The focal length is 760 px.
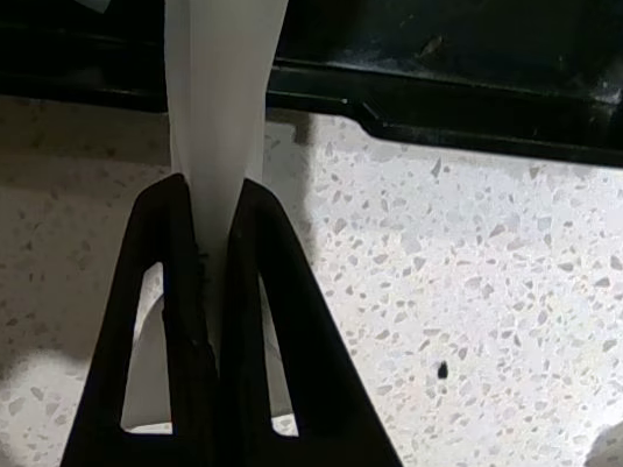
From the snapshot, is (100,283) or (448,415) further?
(448,415)

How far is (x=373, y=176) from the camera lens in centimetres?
23.0

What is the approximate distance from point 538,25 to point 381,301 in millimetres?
90

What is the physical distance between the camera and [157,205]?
11.9 centimetres

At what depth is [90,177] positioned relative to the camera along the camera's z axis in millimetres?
214

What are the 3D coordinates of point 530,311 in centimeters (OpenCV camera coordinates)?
(6.6, 2.4, 25.7)

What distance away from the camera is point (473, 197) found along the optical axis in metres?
0.24

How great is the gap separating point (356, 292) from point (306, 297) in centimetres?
13.7

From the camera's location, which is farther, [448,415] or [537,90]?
[448,415]

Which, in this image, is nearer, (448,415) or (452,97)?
(452,97)

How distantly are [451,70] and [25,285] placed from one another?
0.448ft

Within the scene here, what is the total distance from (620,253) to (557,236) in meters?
0.02

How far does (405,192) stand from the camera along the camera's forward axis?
0.23 meters

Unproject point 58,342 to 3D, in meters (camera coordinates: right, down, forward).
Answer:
(-0.081, 0.035, 0.232)

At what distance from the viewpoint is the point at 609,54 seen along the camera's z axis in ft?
0.70

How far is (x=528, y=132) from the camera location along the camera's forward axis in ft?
0.59

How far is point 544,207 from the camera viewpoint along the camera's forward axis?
24.4 cm

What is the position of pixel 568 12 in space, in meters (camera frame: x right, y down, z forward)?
(0.062, -0.056, 0.209)

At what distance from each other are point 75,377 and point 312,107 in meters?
0.12

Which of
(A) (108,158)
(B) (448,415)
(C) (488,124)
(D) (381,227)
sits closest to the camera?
(C) (488,124)

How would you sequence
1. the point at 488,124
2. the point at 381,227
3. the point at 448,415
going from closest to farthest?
1. the point at 488,124
2. the point at 381,227
3. the point at 448,415

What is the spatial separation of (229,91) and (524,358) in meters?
0.17

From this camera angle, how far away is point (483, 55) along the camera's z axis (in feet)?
0.69
